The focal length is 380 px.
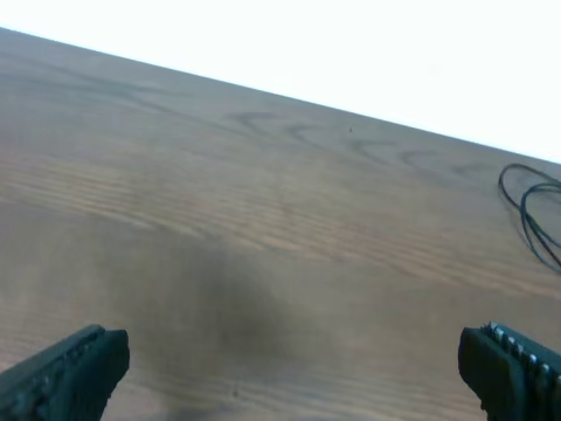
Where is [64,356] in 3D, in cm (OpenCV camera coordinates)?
(-4.2, 2.8, 7.5)

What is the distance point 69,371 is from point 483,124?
2.628ft

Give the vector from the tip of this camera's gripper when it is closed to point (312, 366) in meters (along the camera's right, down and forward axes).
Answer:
(0.030, 0.125, 0.290)

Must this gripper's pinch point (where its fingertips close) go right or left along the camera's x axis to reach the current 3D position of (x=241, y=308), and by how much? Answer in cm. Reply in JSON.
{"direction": "left", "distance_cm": 4.5}

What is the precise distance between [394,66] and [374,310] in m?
0.429

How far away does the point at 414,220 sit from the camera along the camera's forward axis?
556mm

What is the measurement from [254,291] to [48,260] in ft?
0.713

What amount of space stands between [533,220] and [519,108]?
222 mm

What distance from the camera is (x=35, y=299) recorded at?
374mm

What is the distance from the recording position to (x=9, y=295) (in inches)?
14.64

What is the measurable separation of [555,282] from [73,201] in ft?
2.166

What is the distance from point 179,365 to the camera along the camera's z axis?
0.362 metres

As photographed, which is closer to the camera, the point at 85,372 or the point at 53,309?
the point at 85,372

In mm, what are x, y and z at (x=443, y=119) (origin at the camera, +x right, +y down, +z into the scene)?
(315, -175, 718)

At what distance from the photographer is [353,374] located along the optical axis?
388 millimetres

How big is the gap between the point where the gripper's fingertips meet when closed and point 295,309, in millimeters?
338

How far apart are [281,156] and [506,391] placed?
0.525m

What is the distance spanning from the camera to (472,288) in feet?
1.623

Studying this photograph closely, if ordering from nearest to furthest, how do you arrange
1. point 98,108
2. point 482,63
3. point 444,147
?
point 98,108, point 482,63, point 444,147

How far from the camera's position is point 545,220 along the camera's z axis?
622 mm

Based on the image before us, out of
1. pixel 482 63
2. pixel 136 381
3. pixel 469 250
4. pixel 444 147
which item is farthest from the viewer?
pixel 444 147

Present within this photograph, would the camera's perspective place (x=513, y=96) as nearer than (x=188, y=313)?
No

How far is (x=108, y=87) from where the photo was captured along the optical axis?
0.611 m

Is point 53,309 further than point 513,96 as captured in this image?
No

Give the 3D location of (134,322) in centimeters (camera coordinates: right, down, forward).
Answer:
(-14.3, 11.0, 37.9)

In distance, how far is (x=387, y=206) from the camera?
56.3cm

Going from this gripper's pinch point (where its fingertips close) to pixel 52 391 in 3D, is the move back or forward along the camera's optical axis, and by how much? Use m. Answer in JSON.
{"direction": "back", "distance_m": 0.023}
